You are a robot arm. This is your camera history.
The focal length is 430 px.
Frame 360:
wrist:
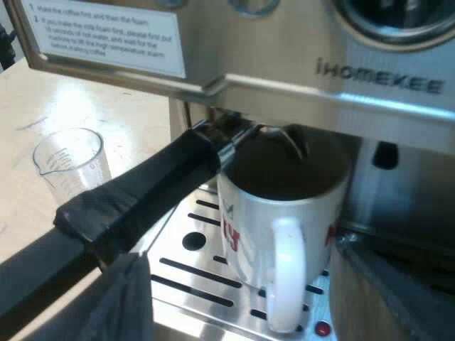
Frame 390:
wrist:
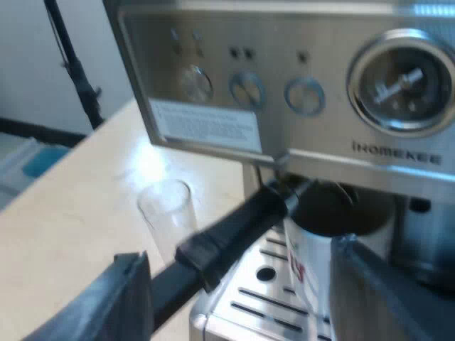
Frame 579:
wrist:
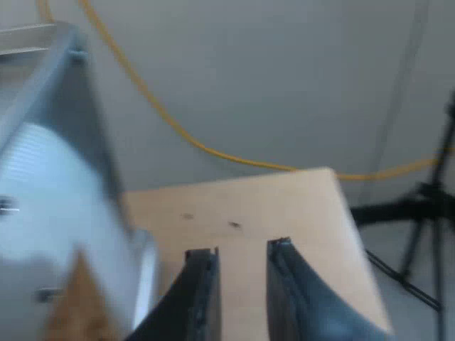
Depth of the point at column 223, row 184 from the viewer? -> Roughly 68.9 cm from the viewpoint.
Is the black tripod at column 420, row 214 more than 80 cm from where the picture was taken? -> Yep
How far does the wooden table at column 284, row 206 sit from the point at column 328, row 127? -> ~69.5 cm
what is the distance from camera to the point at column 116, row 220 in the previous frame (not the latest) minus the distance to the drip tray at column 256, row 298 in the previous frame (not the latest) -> About 19.0 cm.
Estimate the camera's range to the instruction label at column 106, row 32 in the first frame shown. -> 16.6 cm, roughly.
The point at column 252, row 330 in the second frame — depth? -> Approximately 36.1 cm.
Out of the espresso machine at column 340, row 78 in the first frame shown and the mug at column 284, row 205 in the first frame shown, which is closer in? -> That would be the espresso machine.
